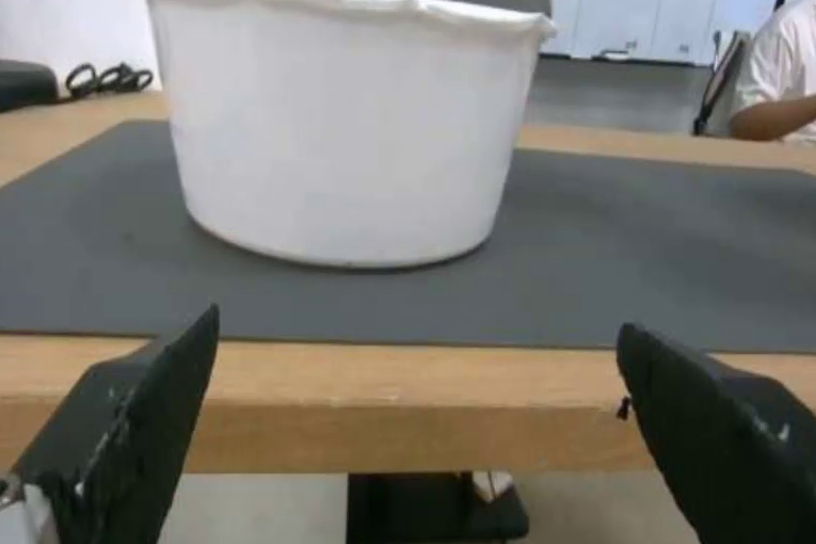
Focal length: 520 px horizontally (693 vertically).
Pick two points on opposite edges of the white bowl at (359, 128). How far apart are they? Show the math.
Actual size ≈ 18.3 cm
Edge pixels: (171, 109), (513, 145)
Apparent size = √((513 − 171)² + (145 − 109)²) = 344 px
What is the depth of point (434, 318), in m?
0.252
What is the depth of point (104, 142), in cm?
45.9
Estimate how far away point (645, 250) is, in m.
0.358
